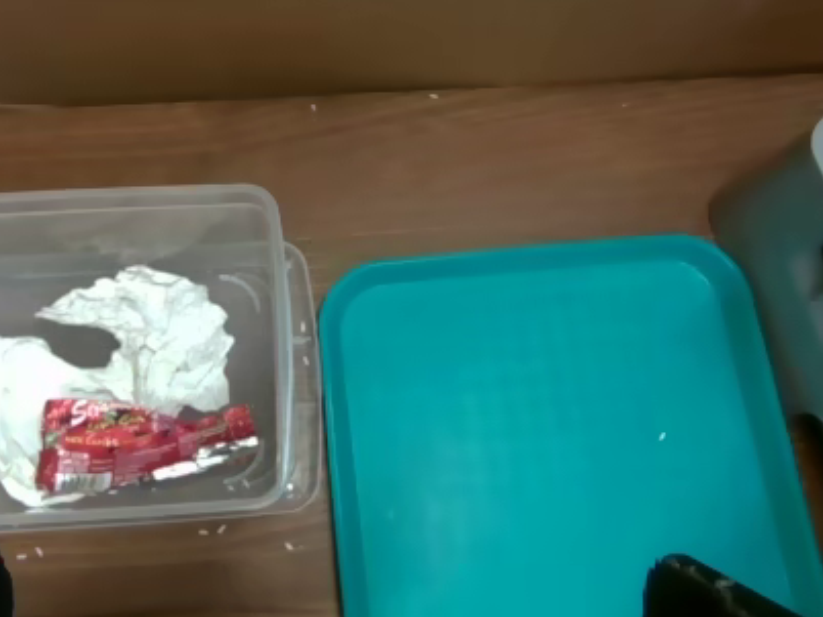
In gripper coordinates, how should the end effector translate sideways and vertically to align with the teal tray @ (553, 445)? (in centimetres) right 15.0, then down 18.8
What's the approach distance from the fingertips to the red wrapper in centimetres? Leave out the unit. 27.3
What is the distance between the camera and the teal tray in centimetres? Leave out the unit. 45.0
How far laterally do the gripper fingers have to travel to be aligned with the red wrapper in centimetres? left 11.7
